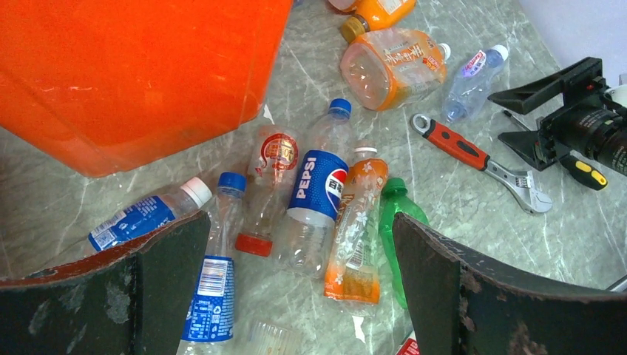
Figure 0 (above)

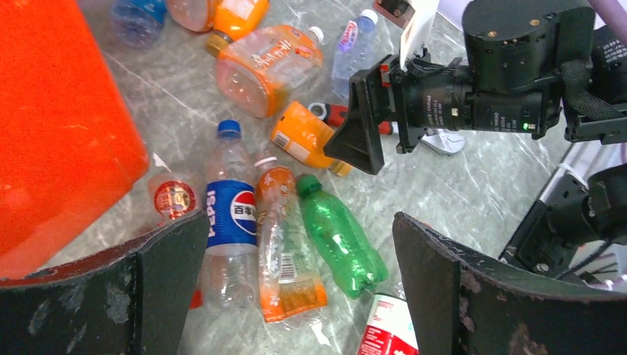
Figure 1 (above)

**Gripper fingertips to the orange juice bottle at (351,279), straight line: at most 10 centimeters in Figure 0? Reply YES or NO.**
NO

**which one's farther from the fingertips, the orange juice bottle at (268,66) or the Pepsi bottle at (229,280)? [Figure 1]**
The orange juice bottle

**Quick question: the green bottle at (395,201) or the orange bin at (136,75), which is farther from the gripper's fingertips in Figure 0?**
The green bottle

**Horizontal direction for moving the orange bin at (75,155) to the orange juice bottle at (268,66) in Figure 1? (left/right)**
Right

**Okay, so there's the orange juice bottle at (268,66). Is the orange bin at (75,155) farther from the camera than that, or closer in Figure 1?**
Closer

